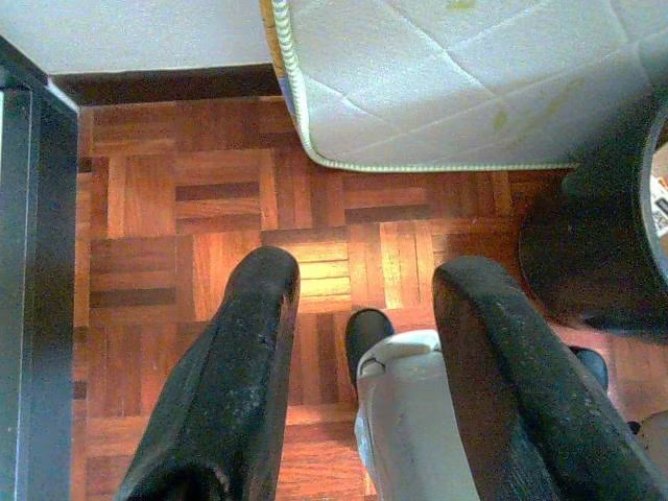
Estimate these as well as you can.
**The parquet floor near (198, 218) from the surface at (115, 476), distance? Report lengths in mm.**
378 millimetres

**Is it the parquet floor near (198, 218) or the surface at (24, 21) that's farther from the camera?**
The parquet floor near (198, 218)

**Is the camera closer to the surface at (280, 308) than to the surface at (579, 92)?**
Yes

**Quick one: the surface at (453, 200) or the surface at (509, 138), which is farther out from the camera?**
The surface at (453, 200)

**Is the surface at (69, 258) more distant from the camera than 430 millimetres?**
Yes

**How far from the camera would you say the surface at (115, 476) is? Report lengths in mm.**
587 millimetres

